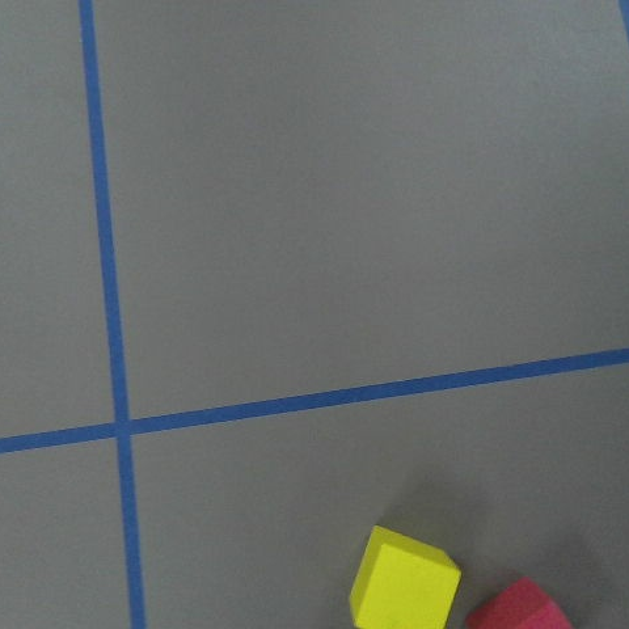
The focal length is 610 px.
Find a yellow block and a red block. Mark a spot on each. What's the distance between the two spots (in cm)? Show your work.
Yellow block: at (405, 586), depth: about 35.4 cm
Red block: at (522, 606), depth: about 37.2 cm
Gap across the image: about 7.7 cm
Depth gap = 37.2 - 35.4 = 1.8 cm
Straight-line distance = sqrt(gap across the image^2 + depth gap^2) = sqrt(7.7^2 + 1.8^2) = 7.9 cm
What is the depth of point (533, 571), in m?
0.404
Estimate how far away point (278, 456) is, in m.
0.414
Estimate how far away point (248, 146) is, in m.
0.440
